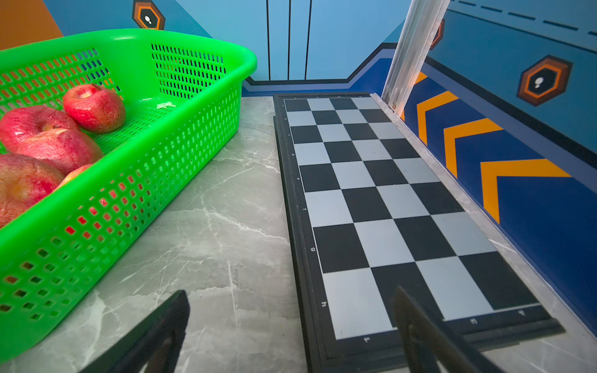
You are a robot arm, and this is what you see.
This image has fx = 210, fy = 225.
Move the jaws to point at the bare red apple at 67,149: how far each way?
Answer:
Left 21.5cm, then up 2.5cm.
To get my fingers lined up with the green basket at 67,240, which way and how far do I move sideways?
Answer:
Left 13.6cm.
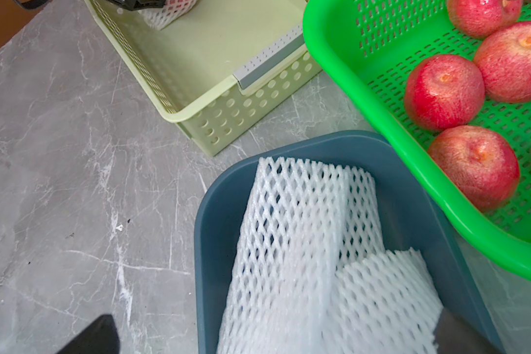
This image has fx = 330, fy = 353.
Move the jaws to point at the red speckled apple at 443,101: how far each way?
Answer:
Right 12.9cm, then up 0.0cm.
